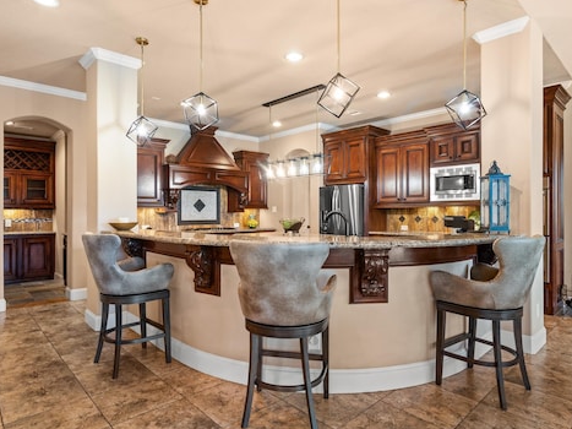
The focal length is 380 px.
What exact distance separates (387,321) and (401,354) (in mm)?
251

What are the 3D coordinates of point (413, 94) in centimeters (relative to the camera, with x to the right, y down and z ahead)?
(180, -168, 533)

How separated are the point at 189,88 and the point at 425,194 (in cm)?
370

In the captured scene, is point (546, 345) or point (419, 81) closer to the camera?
point (546, 345)

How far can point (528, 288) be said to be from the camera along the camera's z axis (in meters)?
2.43

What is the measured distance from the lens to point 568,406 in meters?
2.35

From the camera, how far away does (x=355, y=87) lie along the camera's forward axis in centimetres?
272

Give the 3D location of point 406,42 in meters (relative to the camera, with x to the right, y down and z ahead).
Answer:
(1.17, -1.67, 3.66)

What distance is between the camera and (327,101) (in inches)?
113

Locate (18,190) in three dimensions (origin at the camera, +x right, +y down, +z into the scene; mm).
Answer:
(-4769, -435, 6890)

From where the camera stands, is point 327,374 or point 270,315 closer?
point 270,315

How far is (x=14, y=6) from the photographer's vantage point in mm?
3017

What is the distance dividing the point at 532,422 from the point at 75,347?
3462 mm

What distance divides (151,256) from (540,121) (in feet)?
11.9

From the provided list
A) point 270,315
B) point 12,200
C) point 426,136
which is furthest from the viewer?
point 12,200

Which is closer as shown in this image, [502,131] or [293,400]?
[293,400]

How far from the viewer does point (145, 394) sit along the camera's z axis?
99.9 inches

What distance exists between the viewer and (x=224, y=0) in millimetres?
2943

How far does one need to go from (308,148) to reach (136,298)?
5106 millimetres

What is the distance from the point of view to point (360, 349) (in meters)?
2.55

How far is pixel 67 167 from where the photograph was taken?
5.41 meters

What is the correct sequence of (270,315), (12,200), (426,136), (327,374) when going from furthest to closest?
(12,200)
(426,136)
(327,374)
(270,315)

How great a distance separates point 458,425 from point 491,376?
0.78m
